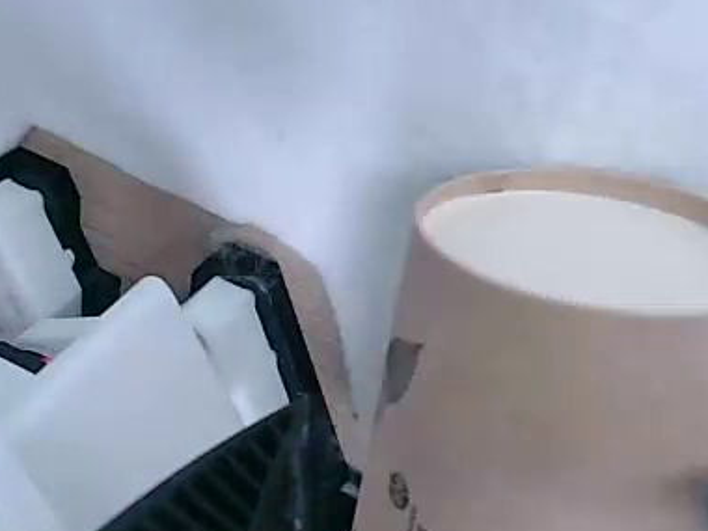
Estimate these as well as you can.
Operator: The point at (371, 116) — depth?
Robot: 157 mm
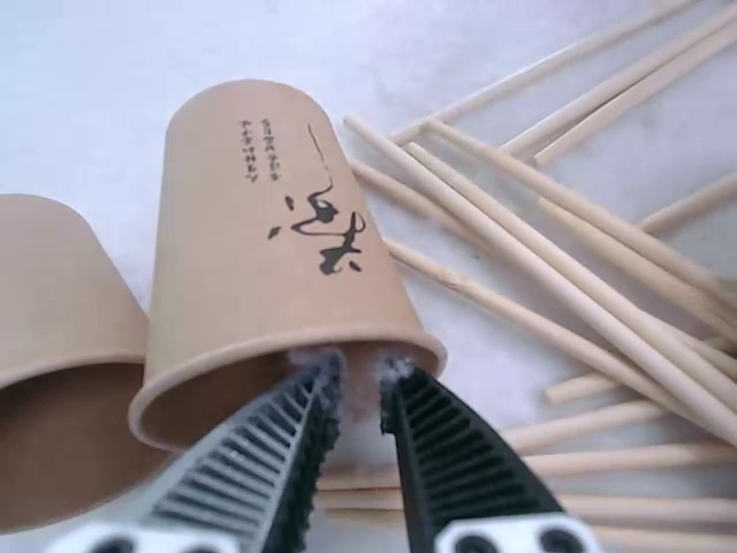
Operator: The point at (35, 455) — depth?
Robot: 151 mm
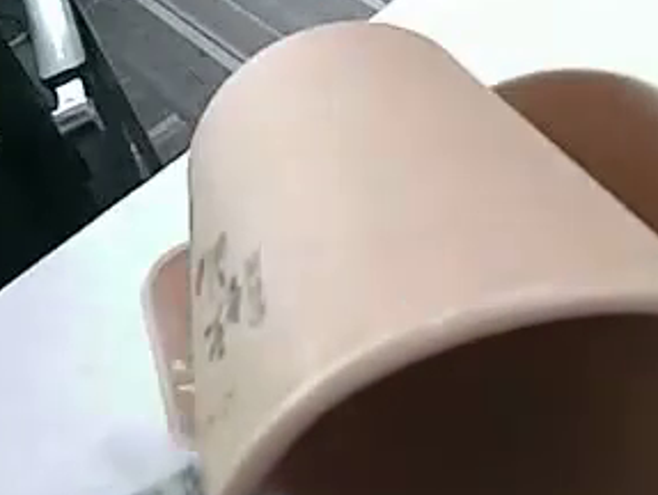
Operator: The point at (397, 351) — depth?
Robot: 95 mm
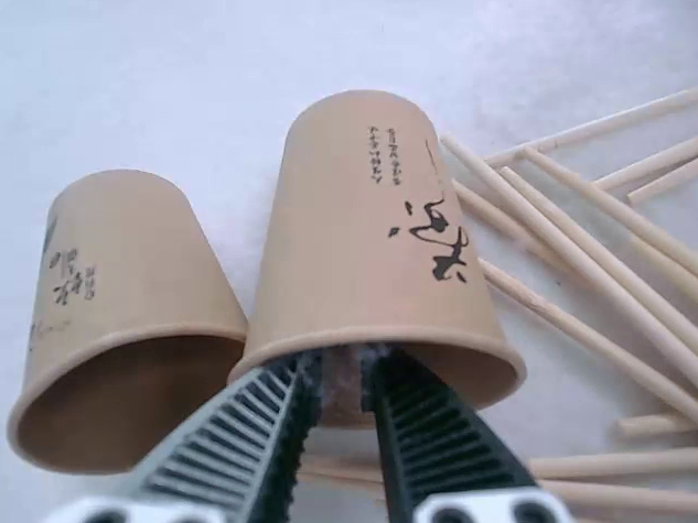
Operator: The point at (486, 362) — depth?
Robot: 133 mm
